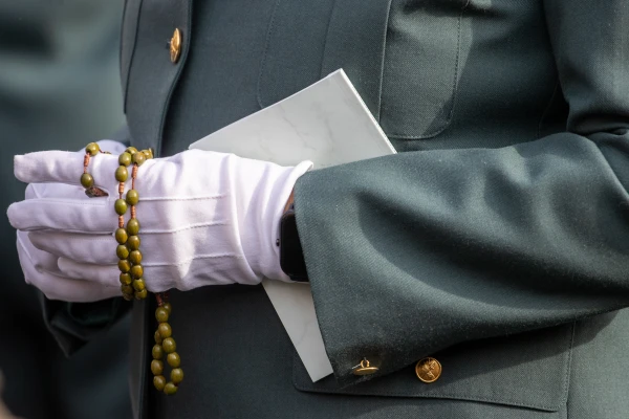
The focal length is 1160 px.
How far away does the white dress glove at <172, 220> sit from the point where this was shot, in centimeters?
78.2 centimeters
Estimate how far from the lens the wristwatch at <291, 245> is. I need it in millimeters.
766 millimeters
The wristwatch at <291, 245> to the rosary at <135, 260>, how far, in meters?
0.112 meters
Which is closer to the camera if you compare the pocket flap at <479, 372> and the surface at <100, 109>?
the pocket flap at <479, 372>
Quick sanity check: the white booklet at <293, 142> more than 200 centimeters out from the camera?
no
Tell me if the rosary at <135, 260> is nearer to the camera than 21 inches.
no
